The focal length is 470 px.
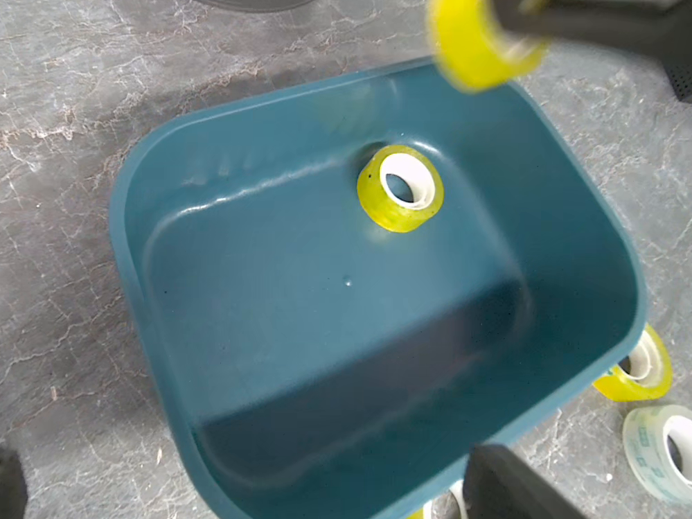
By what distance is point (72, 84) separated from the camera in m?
0.235

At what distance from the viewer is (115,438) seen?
0.196 metres

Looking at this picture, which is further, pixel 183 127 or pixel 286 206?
pixel 286 206

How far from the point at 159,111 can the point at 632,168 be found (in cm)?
36.7

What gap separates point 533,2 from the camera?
183 millimetres

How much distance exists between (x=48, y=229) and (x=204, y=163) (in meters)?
0.086

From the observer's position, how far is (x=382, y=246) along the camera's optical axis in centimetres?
28.8

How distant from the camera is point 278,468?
0.221 m

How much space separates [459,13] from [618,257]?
158 mm

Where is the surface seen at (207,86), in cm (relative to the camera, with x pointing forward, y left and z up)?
(27.5, 8.7, 10.2)

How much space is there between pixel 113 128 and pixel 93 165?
1.01 inches

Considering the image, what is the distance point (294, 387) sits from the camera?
0.238 meters

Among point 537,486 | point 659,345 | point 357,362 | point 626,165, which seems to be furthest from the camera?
point 626,165

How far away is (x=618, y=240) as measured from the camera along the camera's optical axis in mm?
279

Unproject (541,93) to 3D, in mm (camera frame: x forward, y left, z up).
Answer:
(412, -151, 127)

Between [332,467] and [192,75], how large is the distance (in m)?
0.221

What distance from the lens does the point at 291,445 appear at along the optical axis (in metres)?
0.227

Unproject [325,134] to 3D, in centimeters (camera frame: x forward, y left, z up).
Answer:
(26.7, 1.3, 6.7)

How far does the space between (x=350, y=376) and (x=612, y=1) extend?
180 mm

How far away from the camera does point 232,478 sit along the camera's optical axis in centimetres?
21.0

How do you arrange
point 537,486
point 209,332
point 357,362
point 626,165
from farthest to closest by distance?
point 626,165
point 357,362
point 209,332
point 537,486

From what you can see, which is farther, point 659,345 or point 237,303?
point 659,345

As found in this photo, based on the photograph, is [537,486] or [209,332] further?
[209,332]
